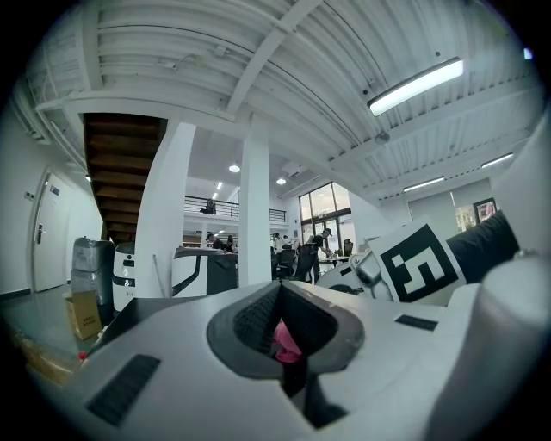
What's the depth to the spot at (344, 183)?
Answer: The depth is 8.9 ft.
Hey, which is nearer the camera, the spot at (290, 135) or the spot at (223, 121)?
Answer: Closer: the spot at (223, 121)
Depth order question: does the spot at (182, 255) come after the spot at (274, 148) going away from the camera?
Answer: no
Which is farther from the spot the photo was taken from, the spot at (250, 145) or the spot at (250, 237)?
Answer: The spot at (250, 145) is more distant.
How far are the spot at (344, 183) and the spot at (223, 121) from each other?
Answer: It comes to 8.6 ft.
